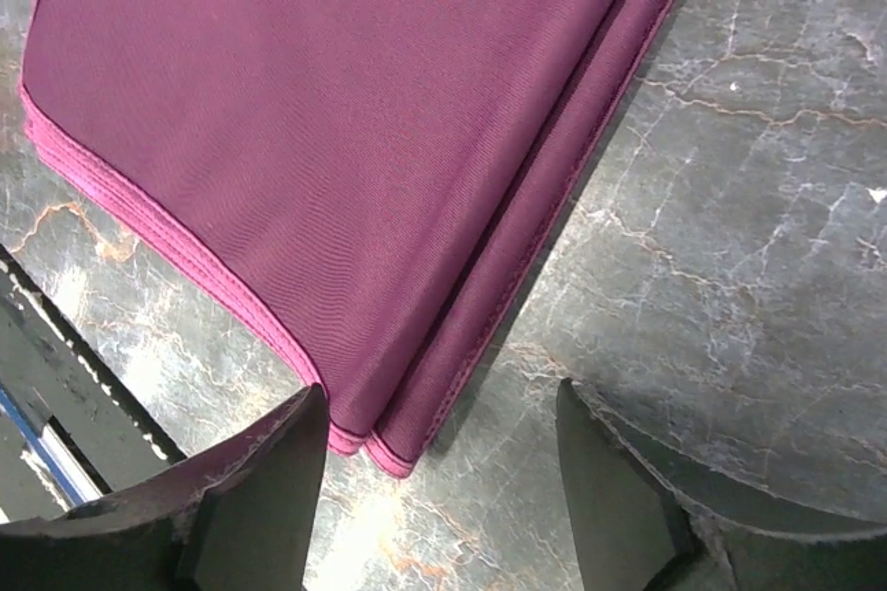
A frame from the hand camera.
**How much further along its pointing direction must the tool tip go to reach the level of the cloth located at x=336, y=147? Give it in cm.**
7.8 centimetres

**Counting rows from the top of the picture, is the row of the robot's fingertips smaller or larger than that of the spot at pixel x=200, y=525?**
smaller

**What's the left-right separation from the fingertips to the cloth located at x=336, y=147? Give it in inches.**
1.3 inches left

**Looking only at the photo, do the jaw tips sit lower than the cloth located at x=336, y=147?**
yes

